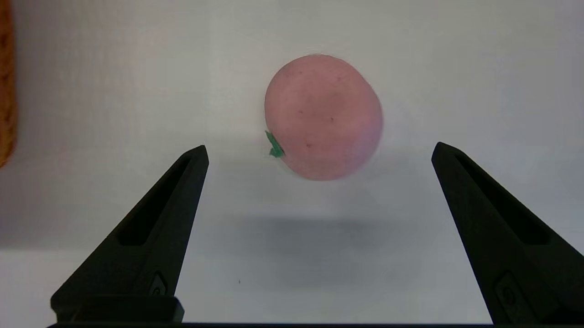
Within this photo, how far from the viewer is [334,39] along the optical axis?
185 millimetres

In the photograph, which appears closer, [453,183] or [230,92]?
[453,183]

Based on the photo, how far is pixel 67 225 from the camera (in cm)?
18.1

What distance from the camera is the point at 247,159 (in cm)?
18.6

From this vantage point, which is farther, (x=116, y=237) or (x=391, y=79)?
(x=391, y=79)

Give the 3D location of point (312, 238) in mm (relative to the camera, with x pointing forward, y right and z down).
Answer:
(192, 13, 47)

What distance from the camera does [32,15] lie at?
6.84 inches

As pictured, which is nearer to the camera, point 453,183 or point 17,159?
point 453,183

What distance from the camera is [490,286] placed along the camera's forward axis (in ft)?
0.280

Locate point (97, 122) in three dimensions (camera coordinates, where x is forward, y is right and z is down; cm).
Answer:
(17.9, -11.9, -2.6)

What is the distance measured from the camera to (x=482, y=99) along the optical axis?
0.196 meters

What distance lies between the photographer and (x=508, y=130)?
0.198 m

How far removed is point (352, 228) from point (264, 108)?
0.315 ft

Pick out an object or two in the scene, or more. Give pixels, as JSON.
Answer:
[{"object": "peach", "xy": [324, 116]}]

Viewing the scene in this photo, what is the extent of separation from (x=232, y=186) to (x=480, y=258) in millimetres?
137

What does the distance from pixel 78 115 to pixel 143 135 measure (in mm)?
40

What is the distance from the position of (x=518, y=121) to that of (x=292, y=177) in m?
0.158

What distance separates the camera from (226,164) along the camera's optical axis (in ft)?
0.609
